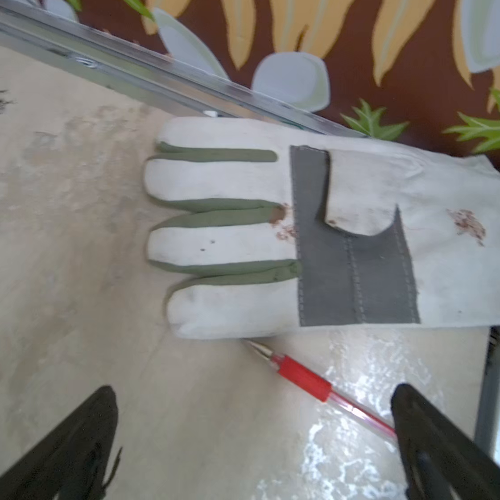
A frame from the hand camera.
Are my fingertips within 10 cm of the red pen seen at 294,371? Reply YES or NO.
YES.
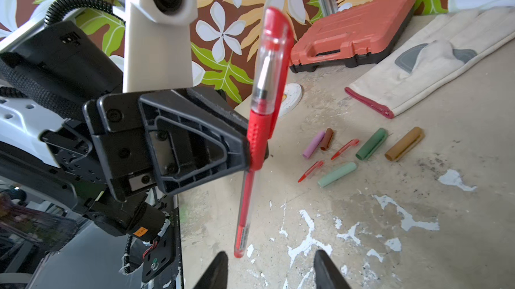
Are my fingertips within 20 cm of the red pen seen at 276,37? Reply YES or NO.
YES.
